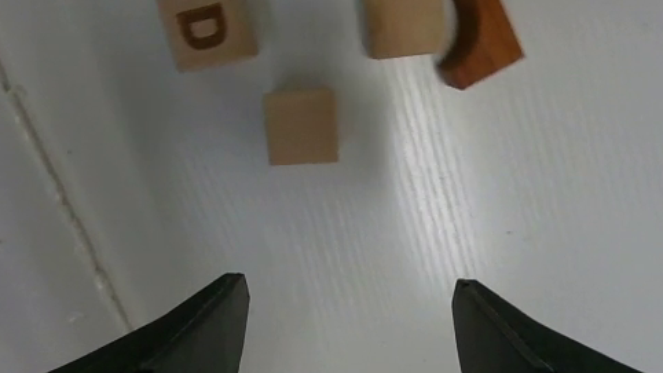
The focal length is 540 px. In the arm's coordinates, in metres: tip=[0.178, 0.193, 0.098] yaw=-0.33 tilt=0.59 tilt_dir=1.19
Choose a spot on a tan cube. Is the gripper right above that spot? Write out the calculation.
Tan cube: at (300, 116)
Spot straight below the gripper: (338, 195)
Offset right in the picture: about -0.015 m
Offset up in the picture: about 0.041 m
Picture right, in the arm's axes = (cos(yaw), sin(yaw)) = (cos(-0.33), sin(-0.33)) = (0.946, -0.324)
Picture up, in the arm's axes = (-sin(yaw), cos(yaw)) = (0.324, 0.946)
Move = offset right * picture right + offset up * picture up = -0.015 * (0.946, -0.324) + 0.041 * (0.324, 0.946) = (-0.001, 0.044) m
Goal = tip + move = (0.178, 0.193) + (-0.001, 0.044) = (0.177, 0.237) m
Distance to move = sqrt((-0.001)^2 + 0.044^2) = 0.044 m
Lined up (within 0.02 m)? 0.044 >= 0.02, so no
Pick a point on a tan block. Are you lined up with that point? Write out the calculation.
Tan block: at (205, 19)
Spot straight below the gripper: (338, 195)
Offset right in the picture: about -0.051 m
Offset up in the picture: about 0.079 m
Picture right, in the arm's axes = (cos(yaw), sin(yaw)) = (cos(-0.33), sin(-0.33)) = (0.946, -0.324)
Picture up, in the arm's axes = (-sin(yaw), cos(yaw)) = (0.324, 0.946)
Move = offset right * picture right + offset up * picture up = -0.051 * (0.946, -0.324) + 0.079 * (0.324, 0.946) = (-0.023, 0.091) m
Goal = tip + move = (0.178, 0.193) + (-0.023, 0.091) = (0.155, 0.284) m
Distance to move = sqrt((-0.023)^2 + 0.091^2) = 0.094 m
Lined up (within 0.02 m)? 0.094 >= 0.02, so no
